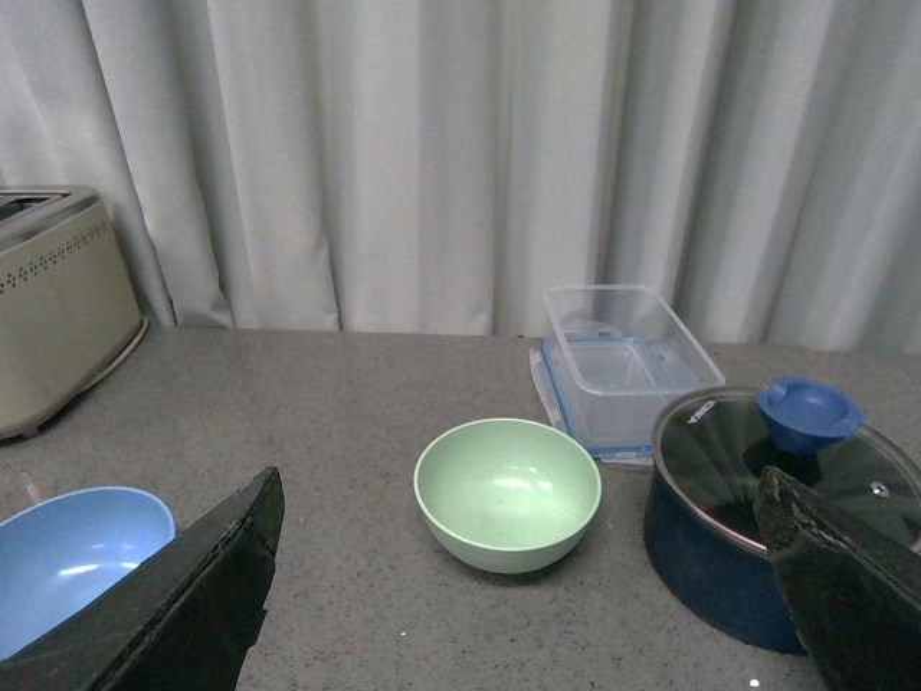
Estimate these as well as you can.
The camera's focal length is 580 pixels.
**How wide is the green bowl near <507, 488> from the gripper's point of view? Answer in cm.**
Approximately 12.8 centimeters.

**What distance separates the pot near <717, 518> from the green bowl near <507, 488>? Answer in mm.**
Approximately 173 millimeters.

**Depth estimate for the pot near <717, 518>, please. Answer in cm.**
Approximately 32.8 centimeters.

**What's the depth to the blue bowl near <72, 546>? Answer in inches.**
Approximately 15.6 inches.

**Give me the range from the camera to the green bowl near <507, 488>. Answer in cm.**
Approximately 46.1 centimeters.

